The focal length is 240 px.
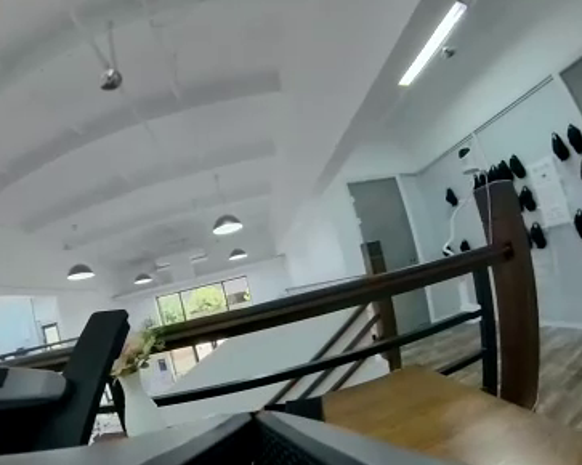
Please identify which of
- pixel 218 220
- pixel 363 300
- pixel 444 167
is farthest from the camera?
pixel 218 220

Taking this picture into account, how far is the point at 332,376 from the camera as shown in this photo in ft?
6.900

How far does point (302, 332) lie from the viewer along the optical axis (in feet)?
7.413

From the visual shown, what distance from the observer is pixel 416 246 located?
4145mm

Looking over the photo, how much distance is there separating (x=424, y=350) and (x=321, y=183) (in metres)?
2.600

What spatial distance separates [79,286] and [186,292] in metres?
3.278

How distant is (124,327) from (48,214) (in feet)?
21.596

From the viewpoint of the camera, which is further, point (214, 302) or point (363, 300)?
point (214, 302)

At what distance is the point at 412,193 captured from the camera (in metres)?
4.433

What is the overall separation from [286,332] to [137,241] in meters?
5.525

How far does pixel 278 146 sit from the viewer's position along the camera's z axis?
4984mm

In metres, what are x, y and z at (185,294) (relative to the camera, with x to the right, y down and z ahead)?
(-3.080, 1.719, 6.444)

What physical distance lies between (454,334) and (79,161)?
6648 millimetres

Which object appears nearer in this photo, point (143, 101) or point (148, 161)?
point (143, 101)

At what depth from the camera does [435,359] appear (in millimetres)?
2295

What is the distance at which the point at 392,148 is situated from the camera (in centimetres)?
434.7

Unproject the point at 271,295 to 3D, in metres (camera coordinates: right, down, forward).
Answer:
(-0.522, 1.756, 6.607)

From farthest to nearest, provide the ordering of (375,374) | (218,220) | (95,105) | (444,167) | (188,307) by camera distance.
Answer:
1. (188,307)
2. (218,220)
3. (444,167)
4. (95,105)
5. (375,374)

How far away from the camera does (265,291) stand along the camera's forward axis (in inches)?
261.74

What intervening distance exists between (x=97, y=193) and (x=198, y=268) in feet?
11.280

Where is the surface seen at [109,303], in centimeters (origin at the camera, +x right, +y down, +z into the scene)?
(-525.1, 184.8, 562.6)

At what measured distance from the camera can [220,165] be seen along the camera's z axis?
5.175 m

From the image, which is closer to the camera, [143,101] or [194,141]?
[143,101]
